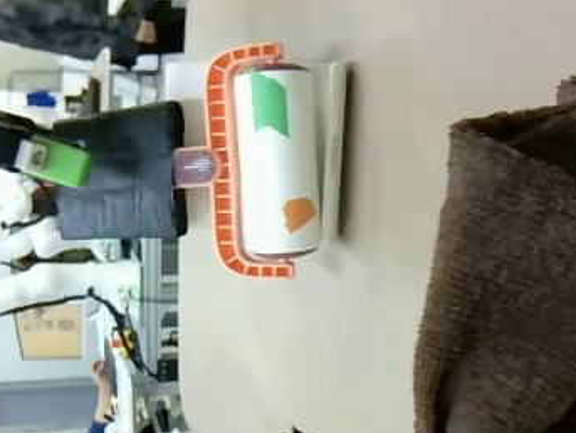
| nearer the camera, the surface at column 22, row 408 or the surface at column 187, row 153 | surface at column 187, row 153 |
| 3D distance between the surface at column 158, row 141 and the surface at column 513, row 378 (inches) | 10.8 |
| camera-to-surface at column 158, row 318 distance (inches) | 81.0 |
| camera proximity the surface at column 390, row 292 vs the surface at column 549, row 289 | surface at column 549, row 289 |
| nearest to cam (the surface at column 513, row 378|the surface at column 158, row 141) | surface at column 513, row 378 |
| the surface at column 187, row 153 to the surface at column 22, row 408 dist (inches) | 195.9 |
